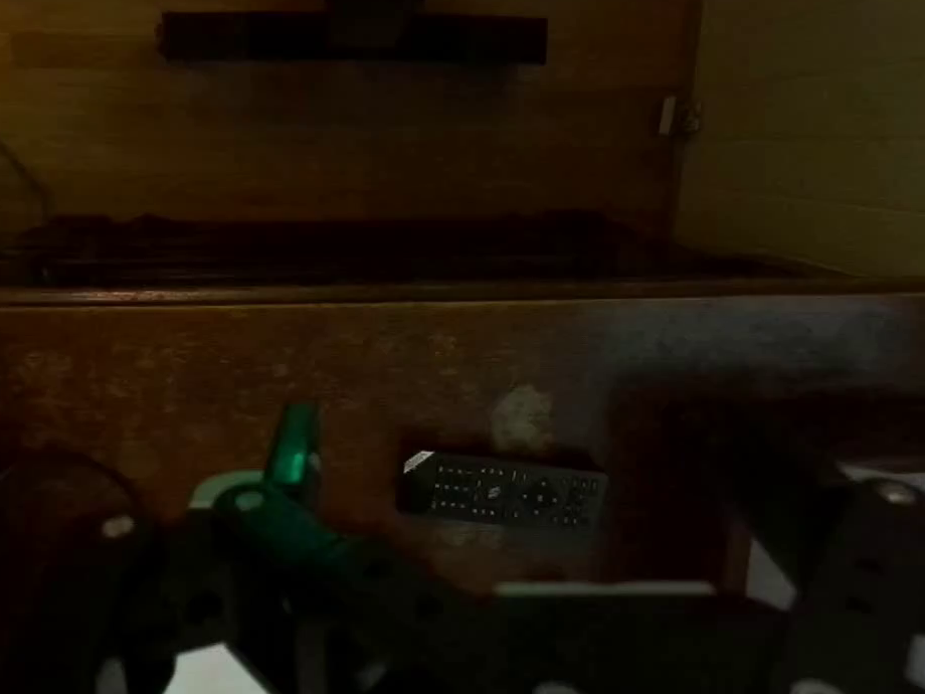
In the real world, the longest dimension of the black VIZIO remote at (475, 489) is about 15.8 cm.
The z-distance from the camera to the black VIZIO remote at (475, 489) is 56.8 cm.
